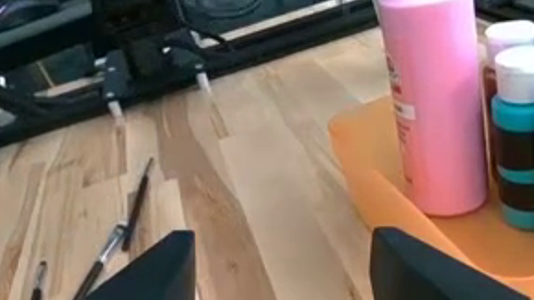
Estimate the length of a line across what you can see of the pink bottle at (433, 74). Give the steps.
True size ≈ 4.6 cm
Edge pixels: (391, 79), (477, 69)
Size in the image = √((477 − 391)² + (79 − 69)²) = 87 px
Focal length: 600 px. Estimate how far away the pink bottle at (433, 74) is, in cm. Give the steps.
Distance = focal length × true size / size in the image = 600 × 4.6 / 87 = 31.7 cm
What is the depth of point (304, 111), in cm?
56.1
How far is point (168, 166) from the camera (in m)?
0.534
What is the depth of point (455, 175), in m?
0.351
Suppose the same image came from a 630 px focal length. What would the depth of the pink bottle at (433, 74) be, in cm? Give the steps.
Distance = focal length × true size / size in the image = 630 × 4.6 / 87 = 33.3 cm
